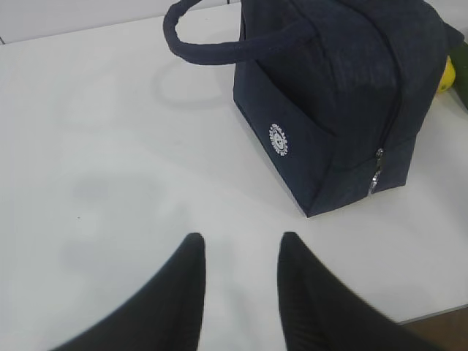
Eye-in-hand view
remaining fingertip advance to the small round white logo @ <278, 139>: 26.5 centimeters
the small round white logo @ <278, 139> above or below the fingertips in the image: above
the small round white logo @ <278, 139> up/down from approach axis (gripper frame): 3.7 centimeters down
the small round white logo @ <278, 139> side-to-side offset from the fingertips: 4.3 centimeters right
